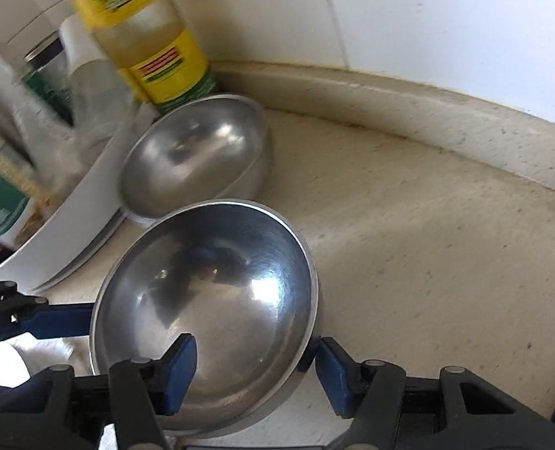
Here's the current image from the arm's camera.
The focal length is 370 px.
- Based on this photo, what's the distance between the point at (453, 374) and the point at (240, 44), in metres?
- 0.295 metres
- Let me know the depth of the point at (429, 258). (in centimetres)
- 20.2 centimetres
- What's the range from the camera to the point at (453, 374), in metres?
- 0.080 metres
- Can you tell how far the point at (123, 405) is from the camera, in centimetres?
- 6.6 centimetres
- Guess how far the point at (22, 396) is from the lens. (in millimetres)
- 61 millimetres
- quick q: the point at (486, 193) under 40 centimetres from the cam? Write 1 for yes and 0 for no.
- 1
